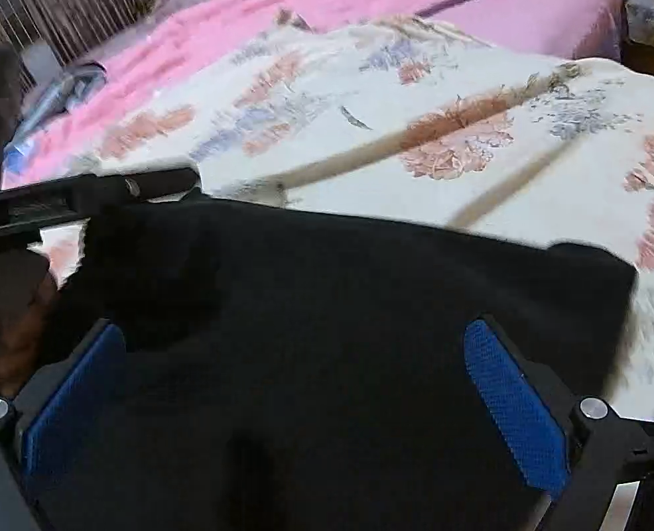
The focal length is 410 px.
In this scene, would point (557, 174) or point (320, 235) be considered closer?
point (320, 235)

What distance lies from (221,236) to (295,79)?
365mm

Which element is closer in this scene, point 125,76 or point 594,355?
point 594,355

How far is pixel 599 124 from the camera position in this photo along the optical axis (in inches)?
9.84

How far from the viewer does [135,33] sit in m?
2.662

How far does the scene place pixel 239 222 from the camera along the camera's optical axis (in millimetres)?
208

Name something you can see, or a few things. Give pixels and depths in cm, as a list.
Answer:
- flowered quilt (528, 141): 26.8 cm

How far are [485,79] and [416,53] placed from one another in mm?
120

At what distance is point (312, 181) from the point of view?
32.7 centimetres

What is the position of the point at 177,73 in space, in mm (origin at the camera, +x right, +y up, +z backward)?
(-352, 446, -845)

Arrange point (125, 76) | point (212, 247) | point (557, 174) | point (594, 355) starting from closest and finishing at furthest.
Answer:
point (594, 355) < point (212, 247) < point (557, 174) < point (125, 76)

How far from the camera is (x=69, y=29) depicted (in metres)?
3.092

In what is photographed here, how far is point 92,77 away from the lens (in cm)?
91.3

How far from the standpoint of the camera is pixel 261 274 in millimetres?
191

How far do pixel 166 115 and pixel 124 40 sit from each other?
2.963 meters

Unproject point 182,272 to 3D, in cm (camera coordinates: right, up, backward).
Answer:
(-7.3, -0.5, -20.0)

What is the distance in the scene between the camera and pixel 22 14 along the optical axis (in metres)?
2.676

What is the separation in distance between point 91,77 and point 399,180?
103.8cm
